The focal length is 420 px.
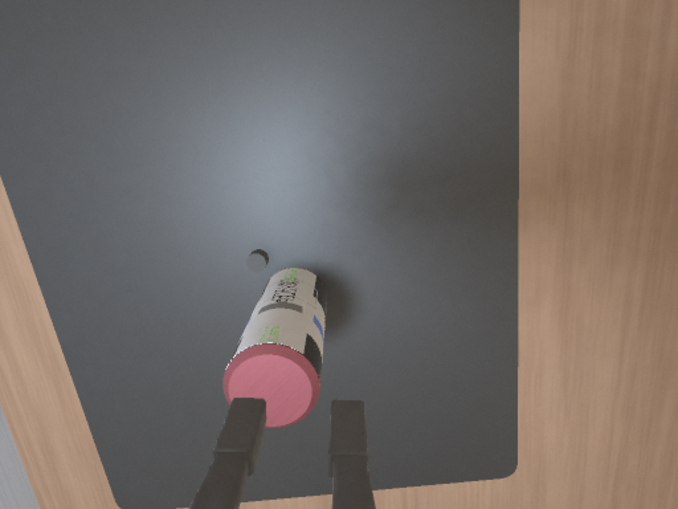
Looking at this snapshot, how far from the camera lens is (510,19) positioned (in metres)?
0.291

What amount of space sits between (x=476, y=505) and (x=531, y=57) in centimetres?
41.1

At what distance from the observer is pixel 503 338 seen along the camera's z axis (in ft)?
1.192

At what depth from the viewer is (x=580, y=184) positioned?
1.068ft

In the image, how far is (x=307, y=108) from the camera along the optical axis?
0.309 m

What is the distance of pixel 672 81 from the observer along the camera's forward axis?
11.95 inches

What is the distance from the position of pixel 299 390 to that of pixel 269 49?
0.233 m

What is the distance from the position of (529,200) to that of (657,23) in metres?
0.145

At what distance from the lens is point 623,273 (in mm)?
347

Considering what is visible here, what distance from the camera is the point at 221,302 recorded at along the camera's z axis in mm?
355

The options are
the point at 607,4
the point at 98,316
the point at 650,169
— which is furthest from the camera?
the point at 98,316

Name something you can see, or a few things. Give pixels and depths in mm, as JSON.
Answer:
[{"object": "cap", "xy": [257, 260], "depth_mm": 330}, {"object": "can", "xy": [282, 347], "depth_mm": 220}]

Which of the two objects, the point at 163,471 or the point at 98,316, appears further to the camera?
the point at 163,471

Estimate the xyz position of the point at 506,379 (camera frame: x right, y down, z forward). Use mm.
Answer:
(151, 113, 375)

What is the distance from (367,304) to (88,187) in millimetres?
242

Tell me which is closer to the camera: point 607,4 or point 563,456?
point 607,4

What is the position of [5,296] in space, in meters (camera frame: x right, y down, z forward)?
(-0.284, 0.036, 0.355)

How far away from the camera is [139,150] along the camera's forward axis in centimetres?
31.8
